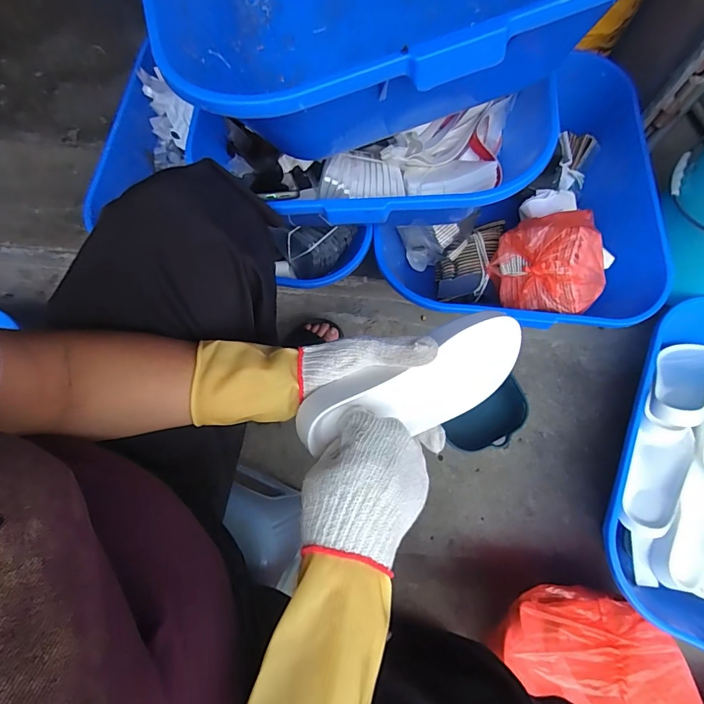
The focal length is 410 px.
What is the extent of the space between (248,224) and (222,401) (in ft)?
0.631

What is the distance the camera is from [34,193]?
0.934 meters

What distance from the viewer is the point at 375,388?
1.249 ft

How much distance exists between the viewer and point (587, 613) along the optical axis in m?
0.653

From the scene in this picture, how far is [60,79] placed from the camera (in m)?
1.103

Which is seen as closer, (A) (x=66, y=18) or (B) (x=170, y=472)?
(B) (x=170, y=472)

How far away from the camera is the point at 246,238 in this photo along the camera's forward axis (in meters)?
0.433

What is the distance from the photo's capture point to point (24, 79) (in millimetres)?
1125

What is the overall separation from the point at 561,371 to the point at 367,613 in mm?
792

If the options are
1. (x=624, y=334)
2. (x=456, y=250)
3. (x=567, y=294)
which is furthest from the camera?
(x=624, y=334)

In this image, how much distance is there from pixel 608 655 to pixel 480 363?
1.773ft

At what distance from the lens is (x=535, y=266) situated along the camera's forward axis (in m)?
0.704

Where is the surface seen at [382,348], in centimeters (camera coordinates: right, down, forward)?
(2.8, -0.4, 38.9)

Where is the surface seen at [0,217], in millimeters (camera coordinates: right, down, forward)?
(-780, -298, 919)

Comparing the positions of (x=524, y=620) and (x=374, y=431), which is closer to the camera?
(x=374, y=431)

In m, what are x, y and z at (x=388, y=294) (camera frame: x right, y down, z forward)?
(0.083, -0.130, 0.935)

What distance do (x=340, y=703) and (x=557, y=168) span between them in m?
0.940

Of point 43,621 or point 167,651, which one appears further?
point 167,651

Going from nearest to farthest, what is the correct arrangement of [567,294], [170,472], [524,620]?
[170,472]
[524,620]
[567,294]

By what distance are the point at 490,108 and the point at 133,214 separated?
1.790ft

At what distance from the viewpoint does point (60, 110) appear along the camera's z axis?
1.083m

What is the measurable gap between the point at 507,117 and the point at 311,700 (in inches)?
29.98

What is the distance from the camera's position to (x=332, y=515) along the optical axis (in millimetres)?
306
